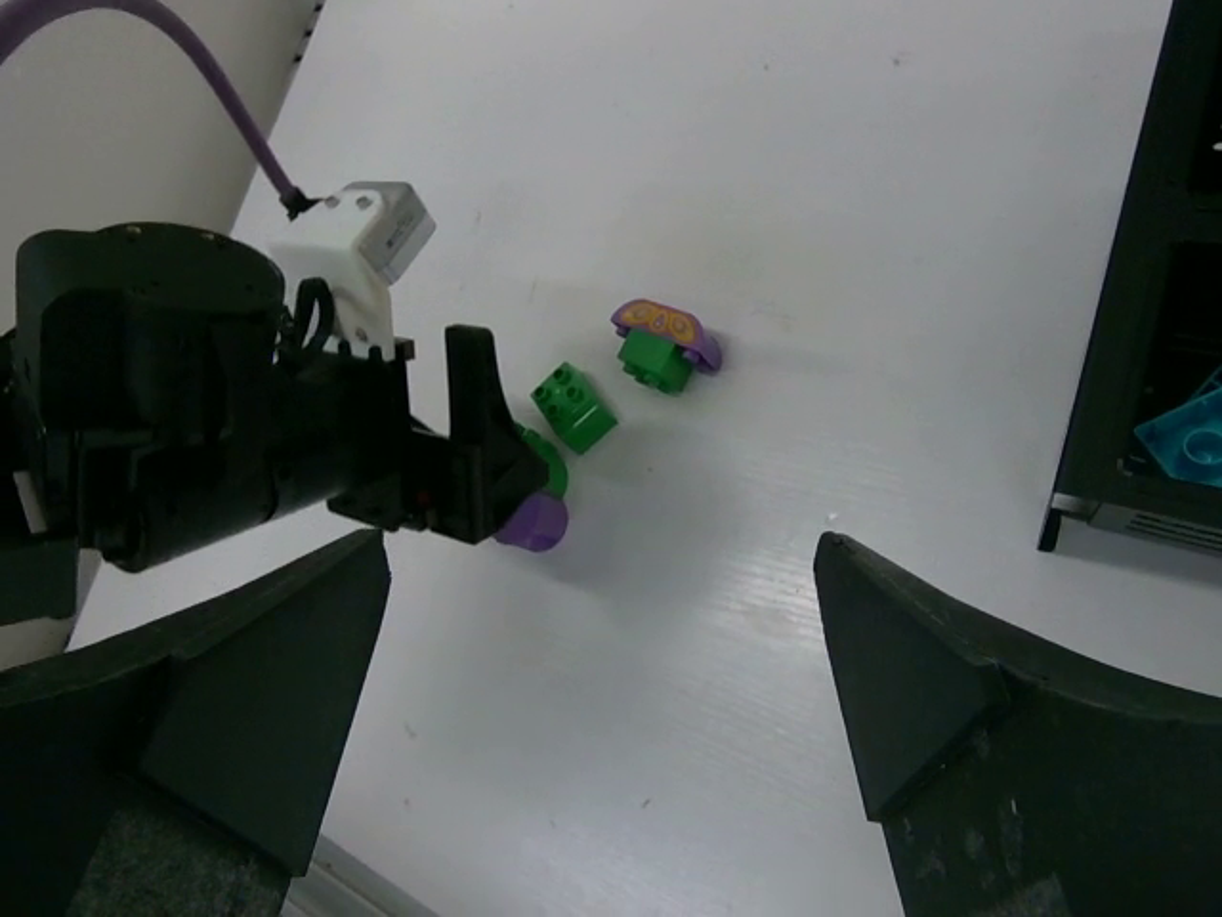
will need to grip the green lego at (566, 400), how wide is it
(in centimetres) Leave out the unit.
3.3
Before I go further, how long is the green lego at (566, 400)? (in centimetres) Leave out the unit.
5.0
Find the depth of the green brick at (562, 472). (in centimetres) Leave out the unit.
45.9
